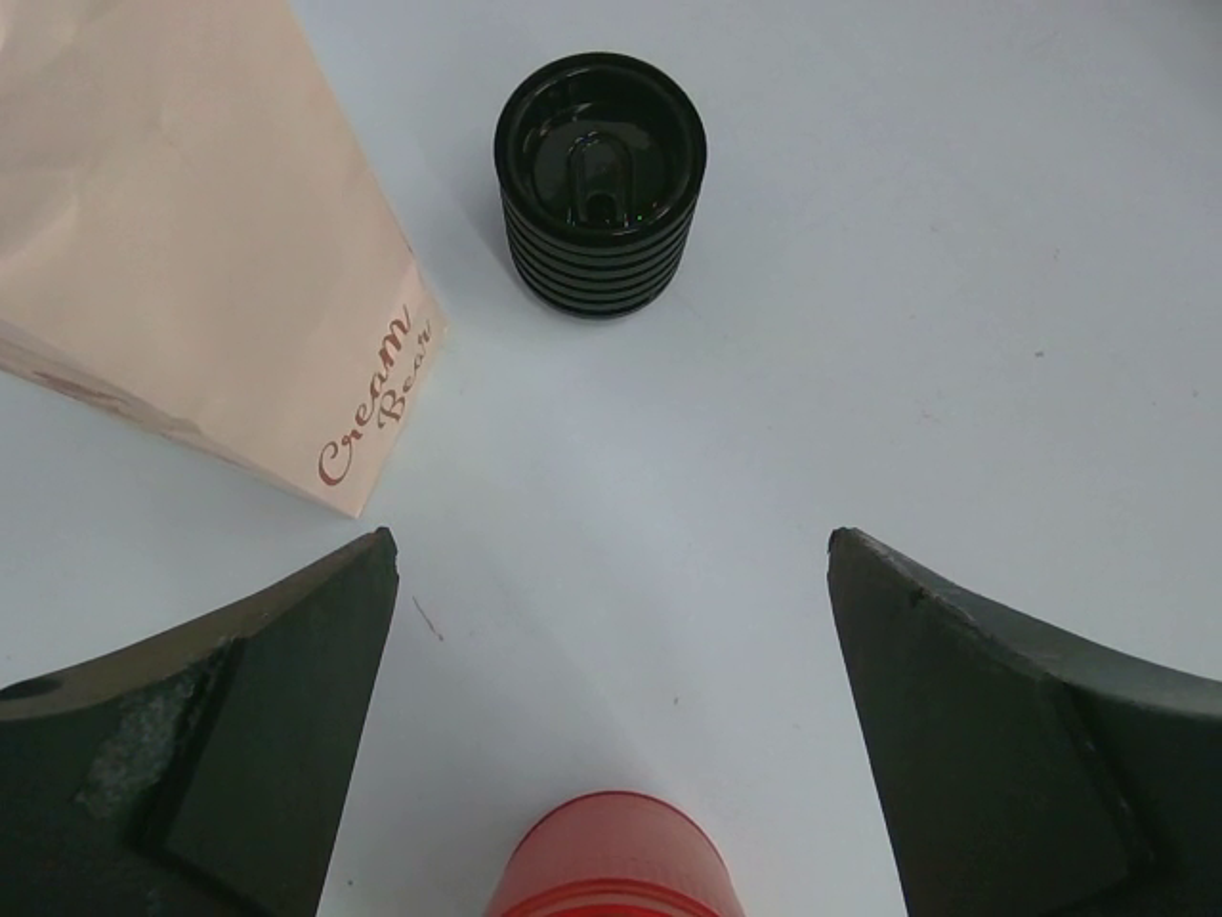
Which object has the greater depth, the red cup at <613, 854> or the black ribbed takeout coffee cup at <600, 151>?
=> the black ribbed takeout coffee cup
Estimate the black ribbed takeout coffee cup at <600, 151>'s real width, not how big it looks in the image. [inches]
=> 3.3 inches
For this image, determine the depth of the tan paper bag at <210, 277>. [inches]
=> 8.2 inches
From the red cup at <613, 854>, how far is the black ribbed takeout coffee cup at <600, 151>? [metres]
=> 0.280 metres
